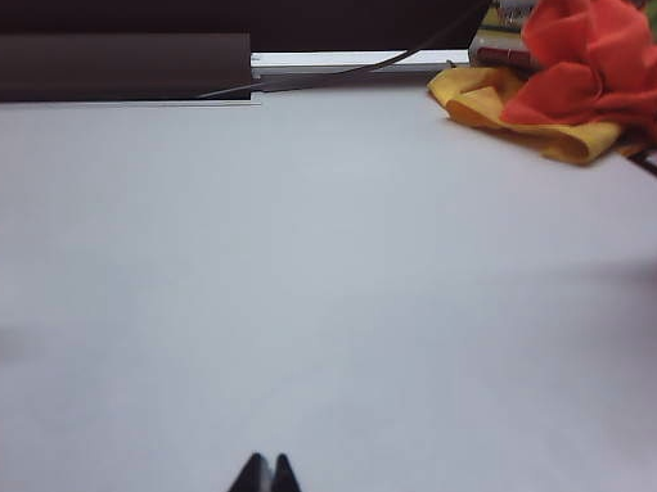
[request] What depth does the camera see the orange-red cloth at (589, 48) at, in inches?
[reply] 22.8in
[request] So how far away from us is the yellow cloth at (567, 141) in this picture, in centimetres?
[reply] 54.9cm
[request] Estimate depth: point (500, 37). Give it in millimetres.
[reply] 664mm
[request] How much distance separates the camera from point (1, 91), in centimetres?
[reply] 69.0cm
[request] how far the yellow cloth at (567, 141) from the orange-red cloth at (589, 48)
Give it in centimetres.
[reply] 10.8cm
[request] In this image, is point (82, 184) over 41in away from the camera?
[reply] Nope
